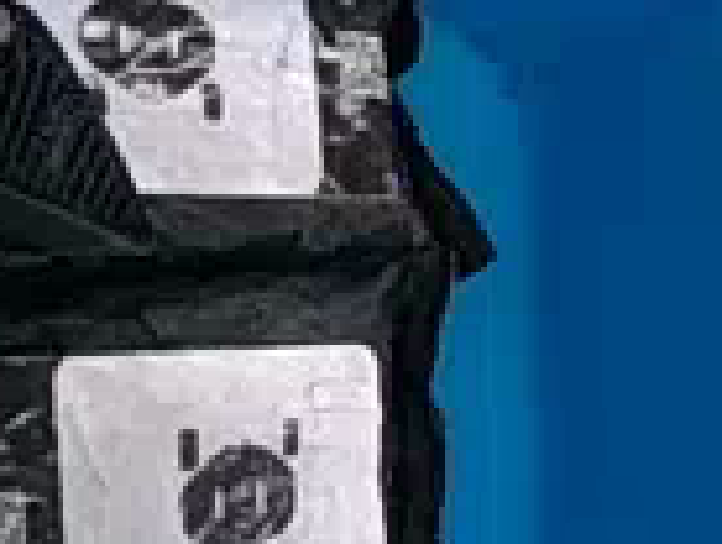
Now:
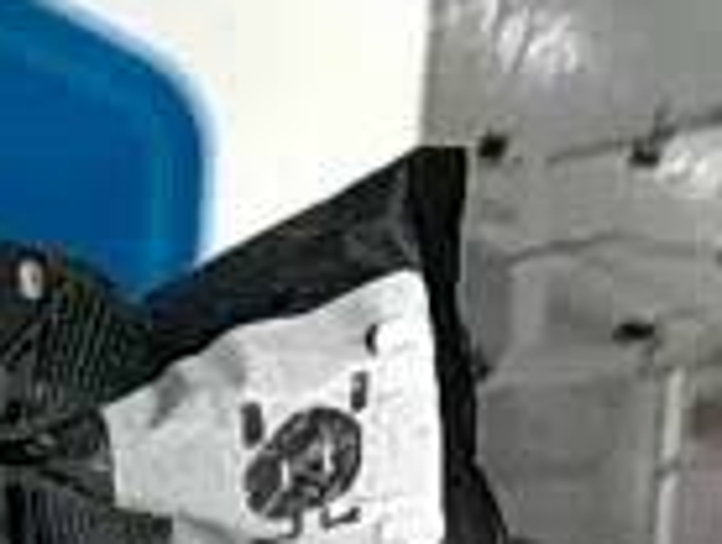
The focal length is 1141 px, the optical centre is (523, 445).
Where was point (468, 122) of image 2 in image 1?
out of view
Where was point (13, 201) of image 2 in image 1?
[556, 59]
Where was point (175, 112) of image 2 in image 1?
out of view
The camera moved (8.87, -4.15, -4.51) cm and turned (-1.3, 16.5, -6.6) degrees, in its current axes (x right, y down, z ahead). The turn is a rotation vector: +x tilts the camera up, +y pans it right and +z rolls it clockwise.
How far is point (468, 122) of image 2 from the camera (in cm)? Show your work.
Match in image 1: out of view, so can't triangulate
Depth by eye ≈ 194.6 cm
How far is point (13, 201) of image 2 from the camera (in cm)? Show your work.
Match in image 1: (556, 59)
Lens distortion: small
With the camera's turn undone = (556, 59) rotated by (1.3, -16.5, 6.6) degrees = (269, 6)
Disparity in x = 269 - 13 = 256 px
Pixels from centre = 269 - 523 = -254 px
Depth = (focal length * move right - pixels from centre * move ahead) / disparity = (1141 * 8.87 - (-254) * (-4.51)) / 256 = (10120.67 - 1145.54) / 256 = 8975.13 / 256 = 35.1 cm
